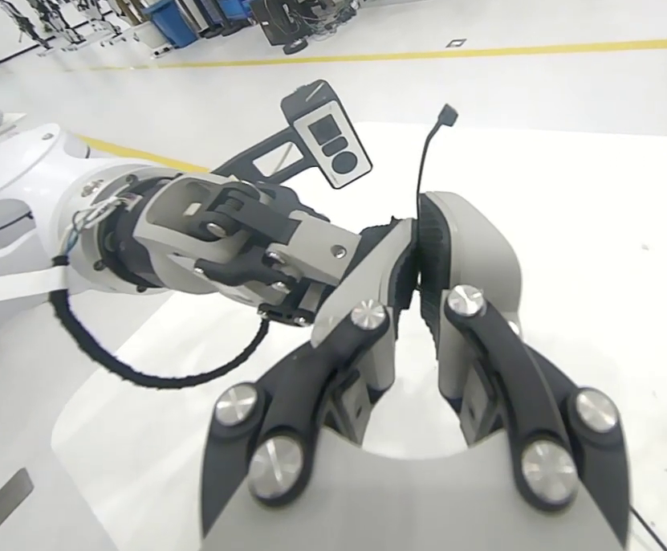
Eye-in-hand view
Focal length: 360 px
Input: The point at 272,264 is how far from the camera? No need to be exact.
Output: I'd say 7 in.
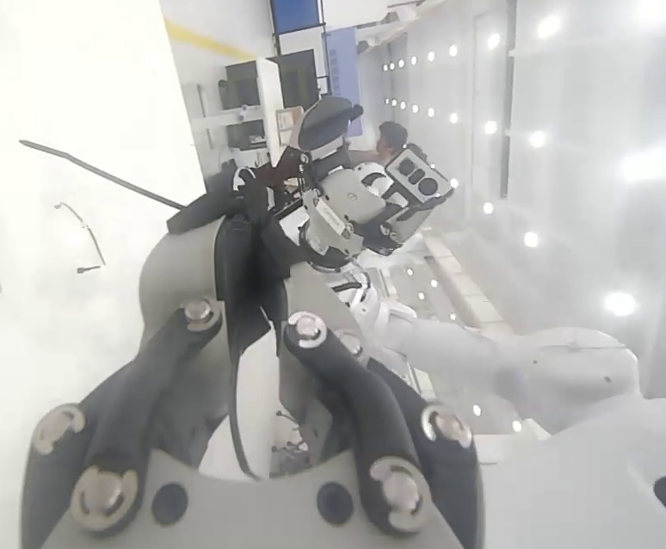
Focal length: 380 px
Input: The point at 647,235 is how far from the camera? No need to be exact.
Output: I'd say 174 in.
